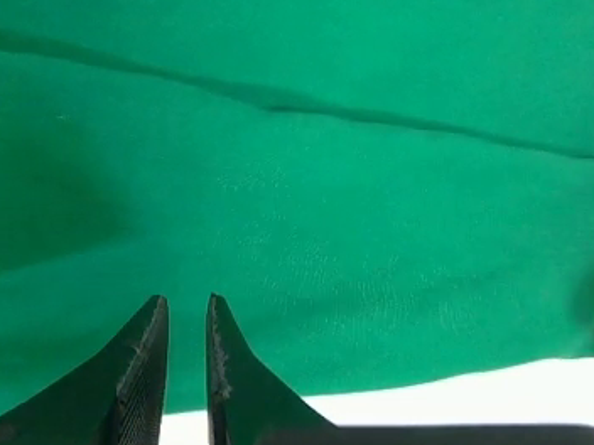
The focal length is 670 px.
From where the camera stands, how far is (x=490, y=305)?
0.890 ft

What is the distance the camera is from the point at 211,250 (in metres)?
0.184

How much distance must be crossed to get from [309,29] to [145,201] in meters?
0.062

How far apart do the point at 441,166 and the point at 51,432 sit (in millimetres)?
176

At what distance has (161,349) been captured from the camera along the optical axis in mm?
133

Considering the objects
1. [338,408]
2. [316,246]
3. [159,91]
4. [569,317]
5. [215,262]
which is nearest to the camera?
[159,91]

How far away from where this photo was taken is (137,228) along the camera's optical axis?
0.167 m

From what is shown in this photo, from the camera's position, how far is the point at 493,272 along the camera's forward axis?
0.868 ft

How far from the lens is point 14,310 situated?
6.05 inches

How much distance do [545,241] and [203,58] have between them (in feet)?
0.573

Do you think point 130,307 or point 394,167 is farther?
point 394,167

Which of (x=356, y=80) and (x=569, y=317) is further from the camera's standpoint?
(x=569, y=317)

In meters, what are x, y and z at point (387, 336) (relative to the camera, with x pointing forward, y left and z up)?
(0.242, -0.032, -0.041)

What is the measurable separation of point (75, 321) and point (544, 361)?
0.770 feet

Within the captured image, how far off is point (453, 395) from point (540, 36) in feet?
0.480

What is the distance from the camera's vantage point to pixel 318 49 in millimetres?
180

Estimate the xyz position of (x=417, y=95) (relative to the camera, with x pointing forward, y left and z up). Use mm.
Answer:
(208, -36, 39)

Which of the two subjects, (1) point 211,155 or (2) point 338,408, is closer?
(1) point 211,155

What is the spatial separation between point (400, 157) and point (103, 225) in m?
0.098

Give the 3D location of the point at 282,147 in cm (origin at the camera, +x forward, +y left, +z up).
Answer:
(18.4, 0.4, 2.1)

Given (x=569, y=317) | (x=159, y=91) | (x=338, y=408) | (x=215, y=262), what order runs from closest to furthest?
1. (x=159, y=91)
2. (x=215, y=262)
3. (x=338, y=408)
4. (x=569, y=317)

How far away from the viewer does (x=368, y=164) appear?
0.675 feet

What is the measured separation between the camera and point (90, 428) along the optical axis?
74mm
